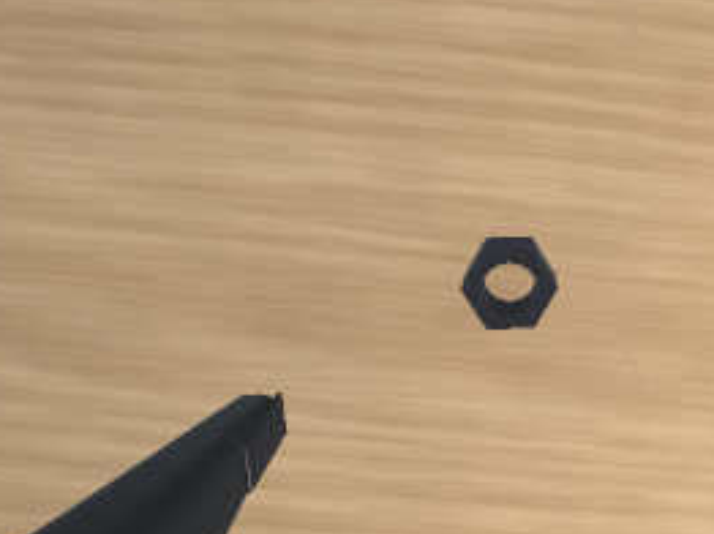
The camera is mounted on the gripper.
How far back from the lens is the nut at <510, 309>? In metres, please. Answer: 0.385 m.
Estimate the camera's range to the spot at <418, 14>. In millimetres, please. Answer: 369 mm.
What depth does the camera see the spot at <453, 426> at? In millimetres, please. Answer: 421 mm.
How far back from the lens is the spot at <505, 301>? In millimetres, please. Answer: 397 mm.
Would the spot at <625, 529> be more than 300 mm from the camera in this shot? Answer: Yes.
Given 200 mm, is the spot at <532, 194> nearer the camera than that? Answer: No.
